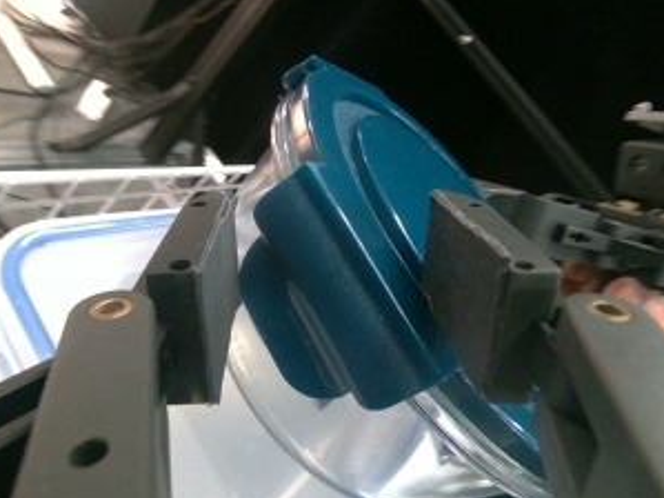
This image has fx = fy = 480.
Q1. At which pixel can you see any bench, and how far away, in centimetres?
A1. This photo doesn't show any bench.

